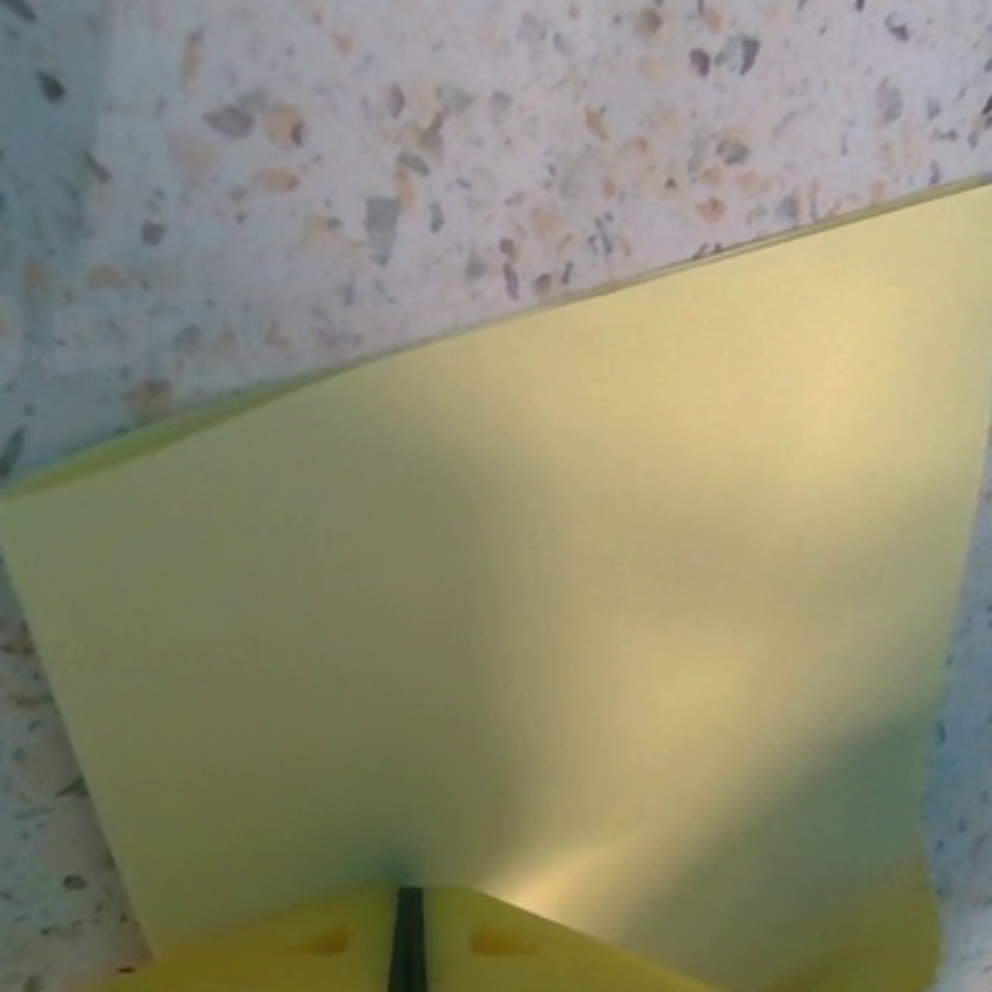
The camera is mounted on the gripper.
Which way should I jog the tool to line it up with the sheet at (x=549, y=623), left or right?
right

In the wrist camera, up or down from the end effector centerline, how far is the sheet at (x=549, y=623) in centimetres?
up by 2.9

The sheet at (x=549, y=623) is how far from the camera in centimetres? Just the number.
8.7

